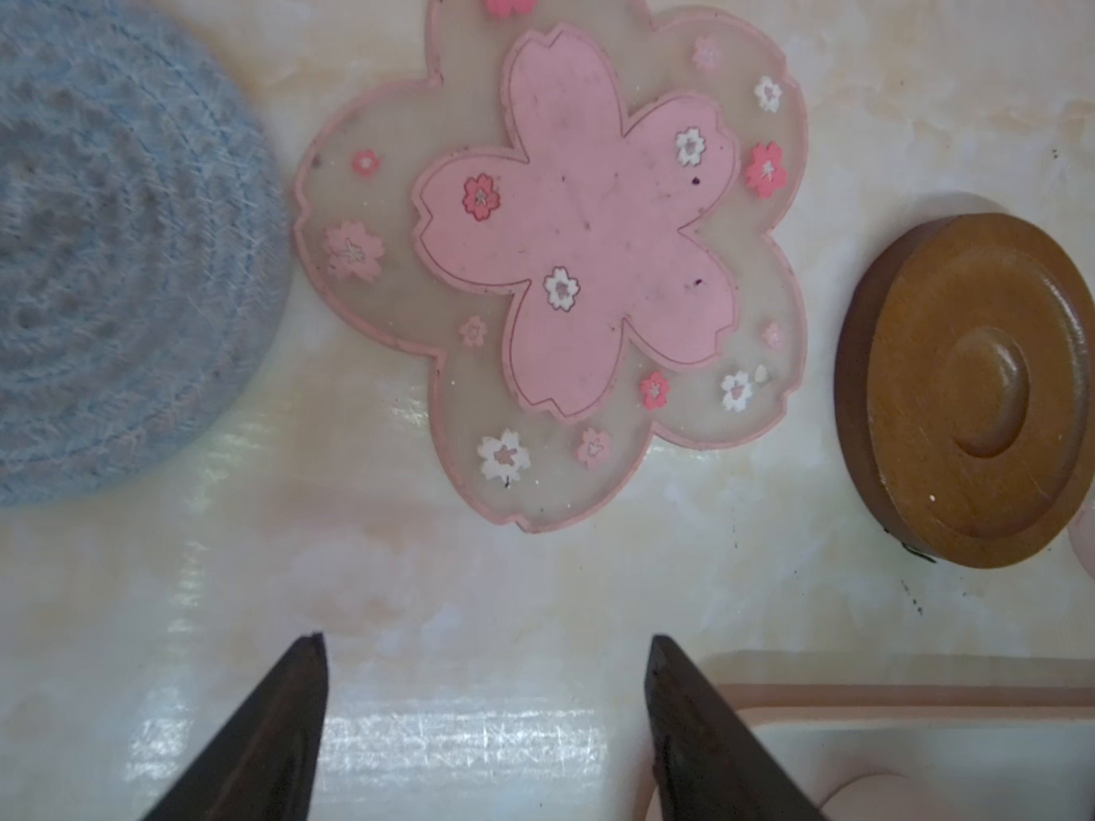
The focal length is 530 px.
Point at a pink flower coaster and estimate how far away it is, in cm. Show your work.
Location: (541, 202)
Edges: (431, 2), (739, 443)
Apparent span = sqrt((739 - 431)**2 + (443 - 2)**2) = 538 px
Physical span ~ 14.6 cm
Depth = focal length * physical span / apparent span = 530 * 14.6 / 538 = 14.4 cm
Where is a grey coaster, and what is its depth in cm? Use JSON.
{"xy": [12, 229], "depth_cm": 11.5}
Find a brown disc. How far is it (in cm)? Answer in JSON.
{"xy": [970, 354], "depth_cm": 17.9}
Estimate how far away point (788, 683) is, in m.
0.170
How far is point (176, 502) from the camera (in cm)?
12.6
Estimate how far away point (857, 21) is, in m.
0.174
